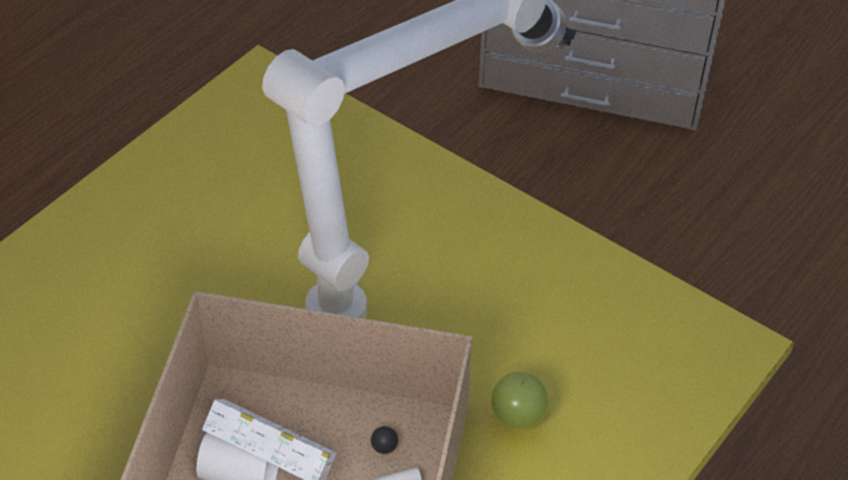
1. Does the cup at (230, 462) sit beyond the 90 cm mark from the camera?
Yes.
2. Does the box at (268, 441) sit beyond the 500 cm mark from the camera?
No.
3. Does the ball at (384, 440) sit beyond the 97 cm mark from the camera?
Yes.
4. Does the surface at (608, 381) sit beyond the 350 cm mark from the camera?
No.
